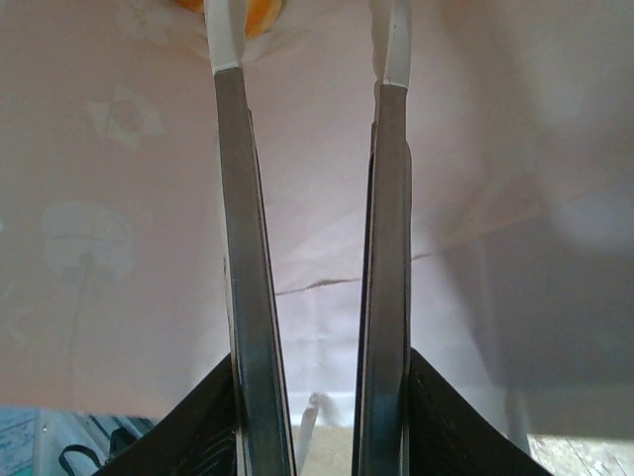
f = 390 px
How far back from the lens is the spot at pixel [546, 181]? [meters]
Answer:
The spot at pixel [546, 181] sits about 0.168 m away.
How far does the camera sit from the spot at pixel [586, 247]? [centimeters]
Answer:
16.0 cm, roughly.
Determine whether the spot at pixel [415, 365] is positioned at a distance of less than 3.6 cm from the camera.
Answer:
no
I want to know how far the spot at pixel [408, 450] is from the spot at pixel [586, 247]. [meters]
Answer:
Approximately 0.131 m.
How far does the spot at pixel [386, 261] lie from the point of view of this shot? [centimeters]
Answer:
Maybe 8.3 cm.
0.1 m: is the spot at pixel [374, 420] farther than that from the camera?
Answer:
no
